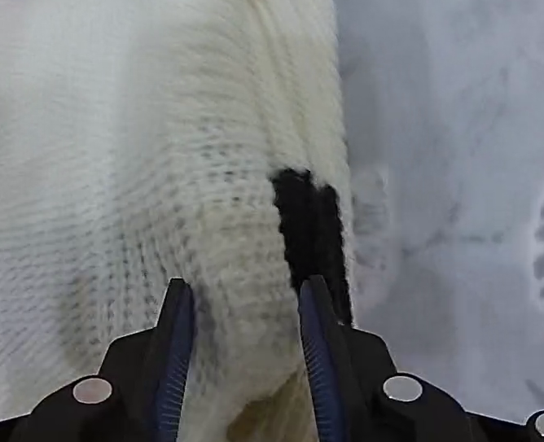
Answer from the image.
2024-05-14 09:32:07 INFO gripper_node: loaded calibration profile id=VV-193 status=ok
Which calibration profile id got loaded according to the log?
The loaded calibration profile id is VV-193.
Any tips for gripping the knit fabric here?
Pinch a fold gently and lift slowly so the knit doesn't snag or stretch.
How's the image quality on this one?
It's soft and a bit blurry, though the knit texture still shows in places.
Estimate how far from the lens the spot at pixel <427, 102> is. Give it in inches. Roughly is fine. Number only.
7
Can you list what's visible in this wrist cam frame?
A cream knit garment with a black patch, a pale marbled-looking surface, and two dark gripper fingers.
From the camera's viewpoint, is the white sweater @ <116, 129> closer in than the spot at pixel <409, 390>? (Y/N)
N
